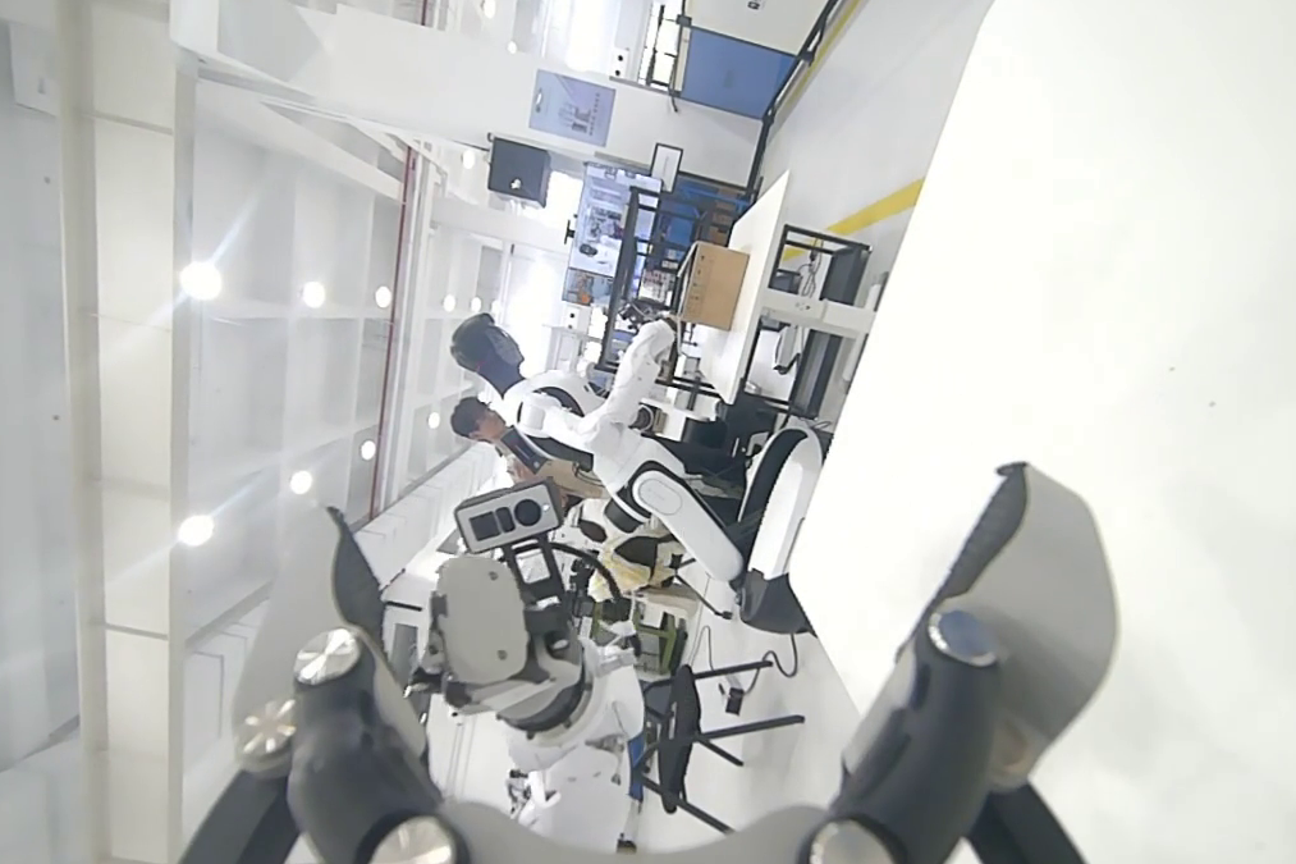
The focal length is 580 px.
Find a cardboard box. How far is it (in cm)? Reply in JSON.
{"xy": [714, 269], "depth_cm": 164.5}
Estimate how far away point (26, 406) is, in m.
2.791
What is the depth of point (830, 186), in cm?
304.9
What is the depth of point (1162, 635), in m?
0.238
